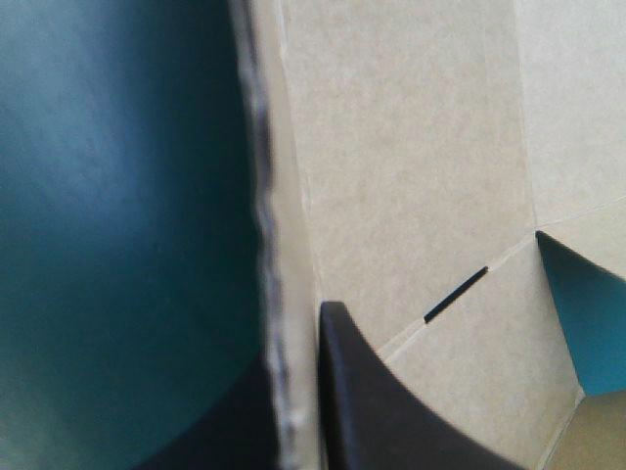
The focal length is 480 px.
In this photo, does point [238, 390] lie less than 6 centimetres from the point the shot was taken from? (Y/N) N
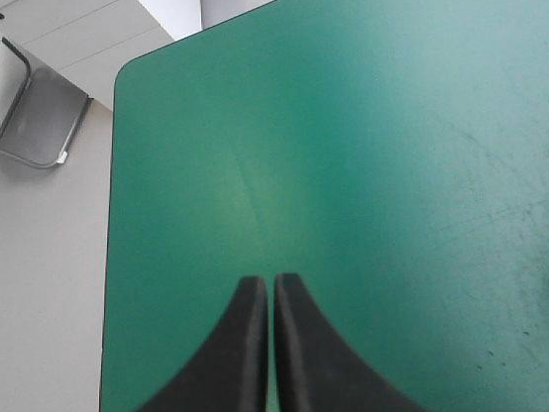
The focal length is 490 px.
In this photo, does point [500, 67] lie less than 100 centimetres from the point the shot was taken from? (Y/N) Y
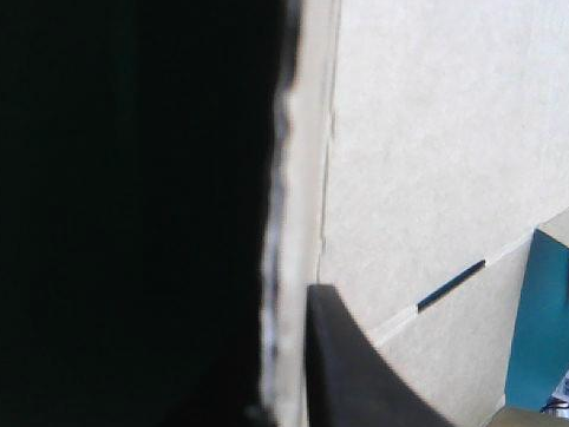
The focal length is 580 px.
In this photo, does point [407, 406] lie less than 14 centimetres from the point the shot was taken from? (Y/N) Y
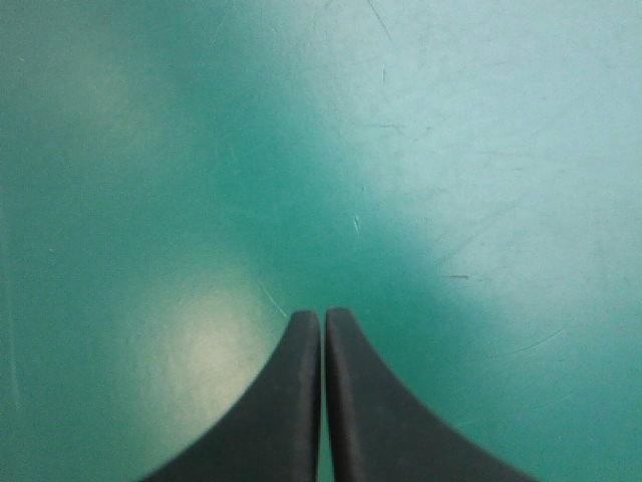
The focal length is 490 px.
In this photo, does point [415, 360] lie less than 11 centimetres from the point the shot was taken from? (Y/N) N
